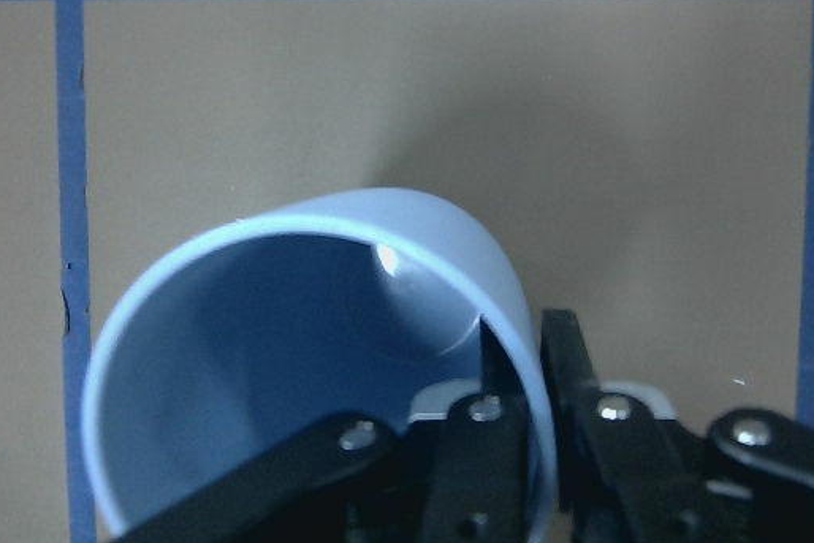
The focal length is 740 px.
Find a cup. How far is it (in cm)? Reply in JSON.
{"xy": [349, 299], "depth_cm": 23.1}
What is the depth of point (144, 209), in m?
0.244
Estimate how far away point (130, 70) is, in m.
0.241
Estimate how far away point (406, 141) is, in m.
0.234
